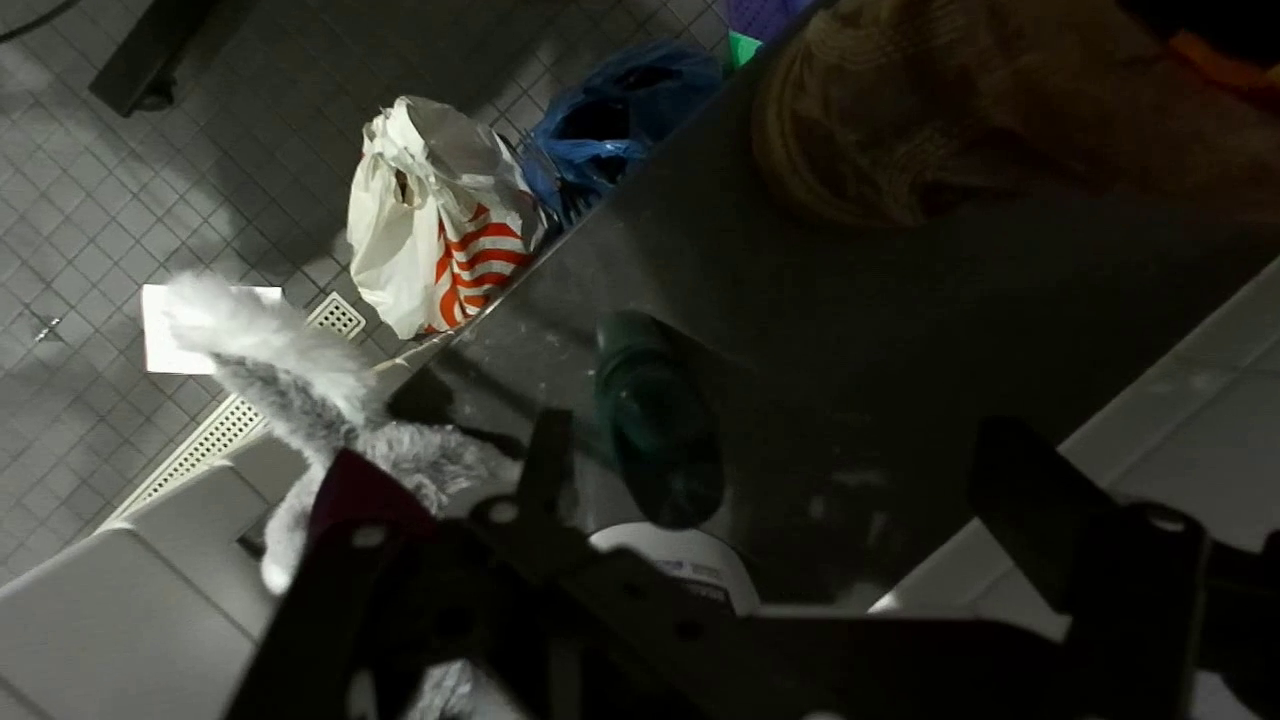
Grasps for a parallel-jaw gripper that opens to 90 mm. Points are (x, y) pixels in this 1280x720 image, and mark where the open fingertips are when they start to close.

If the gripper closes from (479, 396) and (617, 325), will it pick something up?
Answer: No

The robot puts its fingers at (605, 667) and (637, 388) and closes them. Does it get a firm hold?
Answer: No

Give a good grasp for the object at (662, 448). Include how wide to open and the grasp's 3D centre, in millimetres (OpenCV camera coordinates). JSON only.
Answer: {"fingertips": [[576, 450], [740, 379]], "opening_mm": 48, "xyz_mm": [5, 15, 197]}

